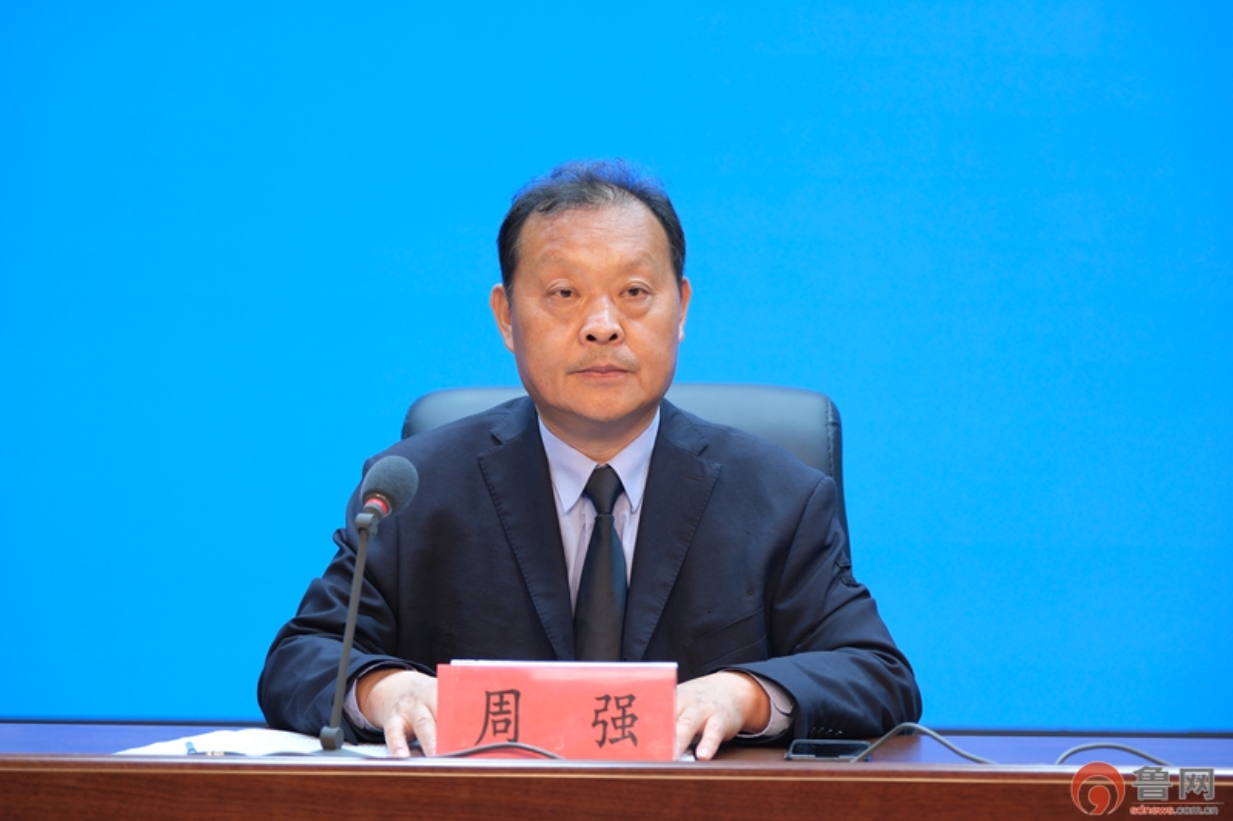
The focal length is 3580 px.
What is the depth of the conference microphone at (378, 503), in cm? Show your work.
Edge pixels: (403, 456), (320, 743)
Physical span parallel to the image plane ≈ 25.5 cm
Apparent span = sqrt((403 - 320)^2 + (743 - 456)^2) = 299 px
Depth = focal length * physical span / apparent span = 3580 * 25.5 / 299 = 305.3 cm
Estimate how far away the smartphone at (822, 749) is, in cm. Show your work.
Edge pixels: (787, 749), (868, 749)
Physical span parallel to the image plane ≈ 7.0 cm
Apparent span = 868 - 787 = 81 px
Depth = focal length * physical span / apparent span = 3580 * 7.0 / 81 = 309.4 cm
